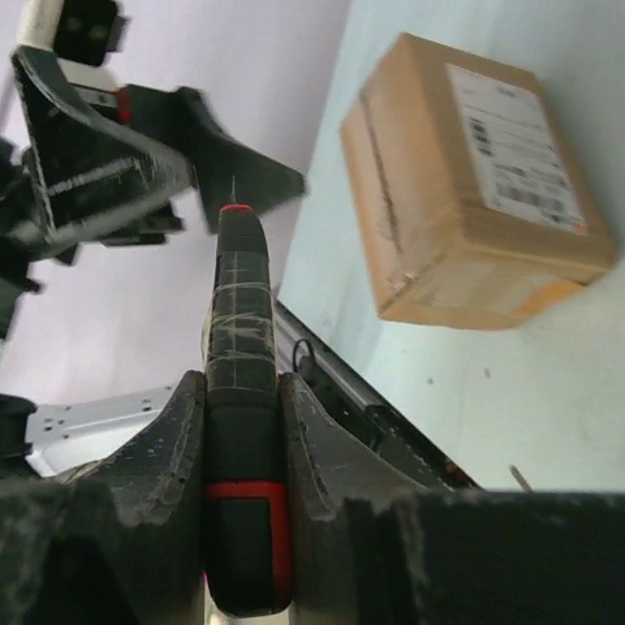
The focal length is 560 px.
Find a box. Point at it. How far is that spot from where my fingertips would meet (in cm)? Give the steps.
Where the fingertips would meet: at (246, 381), depth ≈ 14.9 cm
Box: at (485, 233), depth ≈ 30.7 cm
Ahead = object depth - fingertip depth = 30.7 - 14.9 = 15.8 cm
Right of the fingertips ≈ 13.0 cm
Down from the fingertips ≈ -6.2 cm
Total distance = √(ahead² + right² + down²) = √(15.8² + 13.0² + (-6.2)²) = 21.4 cm
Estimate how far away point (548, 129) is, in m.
0.381
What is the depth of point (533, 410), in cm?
39.0
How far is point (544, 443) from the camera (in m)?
0.378
